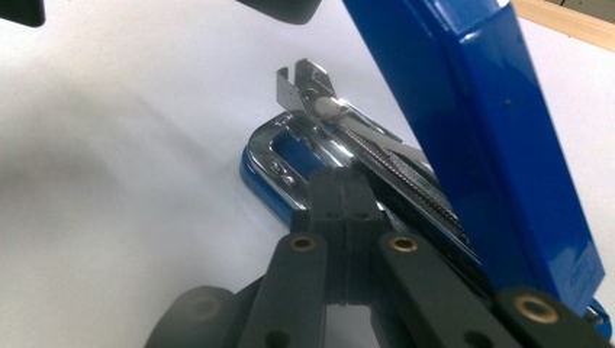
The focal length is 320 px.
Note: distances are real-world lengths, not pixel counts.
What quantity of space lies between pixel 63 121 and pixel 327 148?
5.39 inches

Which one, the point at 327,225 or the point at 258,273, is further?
the point at 258,273

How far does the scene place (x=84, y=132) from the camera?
5.89 inches

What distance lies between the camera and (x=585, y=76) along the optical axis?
18.2 centimetres

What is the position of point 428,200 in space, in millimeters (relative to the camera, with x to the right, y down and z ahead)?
(37, 8, 95)

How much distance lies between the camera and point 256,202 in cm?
12.8

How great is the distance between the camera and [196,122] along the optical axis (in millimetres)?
155

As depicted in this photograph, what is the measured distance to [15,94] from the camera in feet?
0.541

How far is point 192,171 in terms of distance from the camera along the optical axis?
0.449 feet

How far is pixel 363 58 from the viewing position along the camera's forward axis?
189 mm

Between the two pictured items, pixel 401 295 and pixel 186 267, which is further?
pixel 186 267

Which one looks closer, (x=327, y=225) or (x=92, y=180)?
(x=327, y=225)

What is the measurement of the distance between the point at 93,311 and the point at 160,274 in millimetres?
22

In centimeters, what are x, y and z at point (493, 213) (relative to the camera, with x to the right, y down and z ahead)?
(3.8, 0.8, 6.4)

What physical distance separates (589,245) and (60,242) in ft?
0.535

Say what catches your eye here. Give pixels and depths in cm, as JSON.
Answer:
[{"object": "chrome staple rail", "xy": [377, 154], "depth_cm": 9.5}]

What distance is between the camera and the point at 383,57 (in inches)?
2.78

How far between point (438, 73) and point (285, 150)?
70mm
